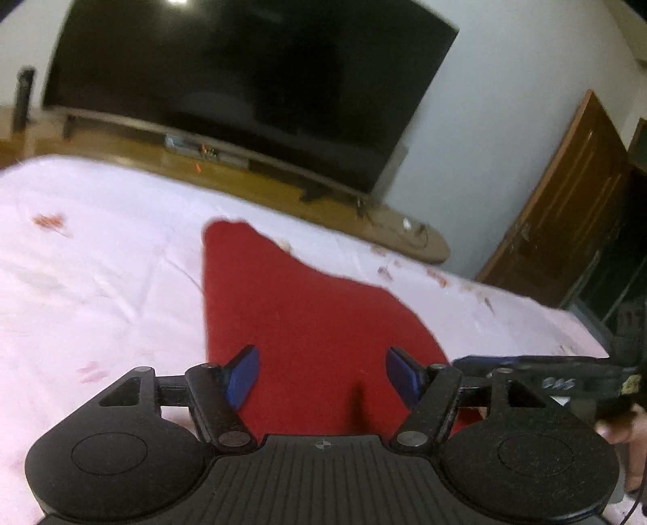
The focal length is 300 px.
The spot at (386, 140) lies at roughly 34 inches from the camera.
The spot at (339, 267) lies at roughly 17 inches from the camera.
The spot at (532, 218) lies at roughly 53 inches from the camera.
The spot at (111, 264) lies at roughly 9 inches from the camera.
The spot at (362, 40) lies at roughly 26 inches from the camera.
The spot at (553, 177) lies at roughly 47 inches from the camera.
